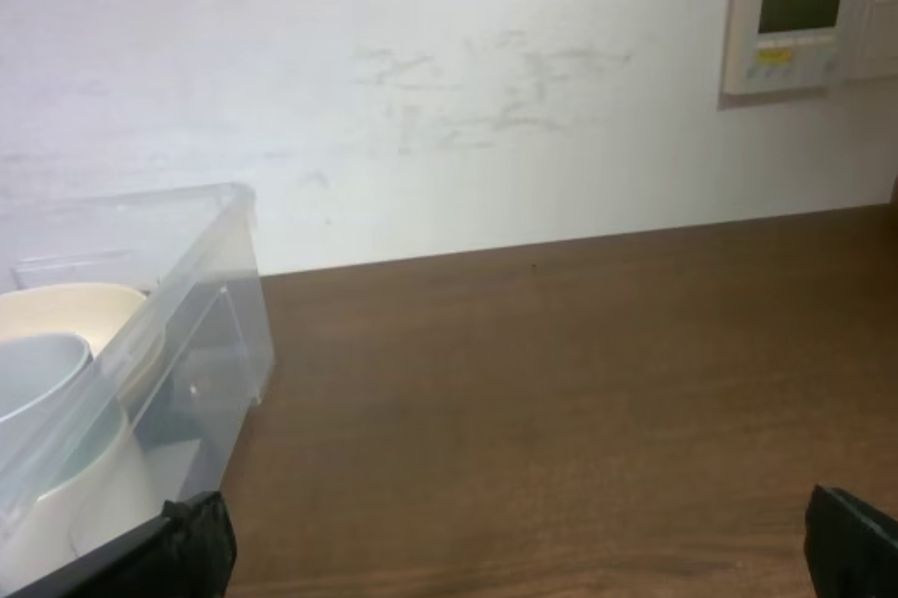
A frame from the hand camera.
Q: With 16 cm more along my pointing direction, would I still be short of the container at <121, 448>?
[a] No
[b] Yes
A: a
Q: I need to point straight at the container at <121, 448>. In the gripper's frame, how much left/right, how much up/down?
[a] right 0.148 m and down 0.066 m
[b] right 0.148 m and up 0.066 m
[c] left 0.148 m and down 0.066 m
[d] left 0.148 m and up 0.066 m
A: c
